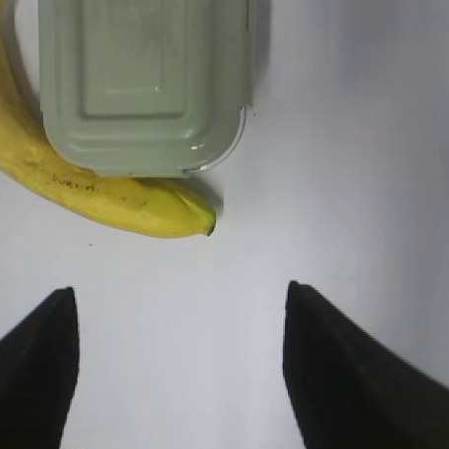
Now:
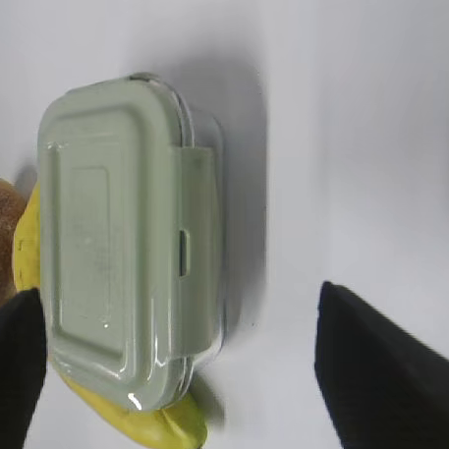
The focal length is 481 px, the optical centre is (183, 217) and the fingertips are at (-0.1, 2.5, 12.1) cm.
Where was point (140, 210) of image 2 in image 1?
out of view
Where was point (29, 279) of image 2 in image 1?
out of view
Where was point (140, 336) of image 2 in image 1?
[206, 91]
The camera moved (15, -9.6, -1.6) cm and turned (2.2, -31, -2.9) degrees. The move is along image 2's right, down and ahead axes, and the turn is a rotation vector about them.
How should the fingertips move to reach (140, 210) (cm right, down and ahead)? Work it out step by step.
Same point in image 1: out of view, so can't triangulate
Depth by eye ≈ 19.7 cm
Right of the camera = (x − centre x) × depth ÷ focal length = (140 − 183) × 19.7 ÷ 481 = -1.8 cm
Down from the camera = (y − centre y) × depth ÷ focal length = (210 − 217) × 19.7 ÷ 481 = -0.3 cm
Offset = (right, down, depth) − fingertips = (-1.8, -0.3, 19.7) − (-0.1, 2.5, 12.1) = (-1.7, -2.8, 7.6) cm
Is that point where the fingertips would close? no
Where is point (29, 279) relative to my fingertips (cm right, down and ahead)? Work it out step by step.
Same point in image 1: out of view, so can't triangulate
Depth by eye ≈ 31.0 cm
Right of the camera = (x − centre x) × depth ÷ focal length = (29 − 183) × 31.0 ÷ 481 = -9.9 cm
Down from the camera = (y − centre y) × depth ÷ focal length = (279 − 217) × 31.0 ÷ 481 = 4.0 cm
Offset = (right, down, depth) − fingertips = (-9.9, 4.0, 31.0) − (-0.1, 2.5, 12.1) = (-9.8, 1.5, 18.9) cm
Is that point where the fingertips would close? no
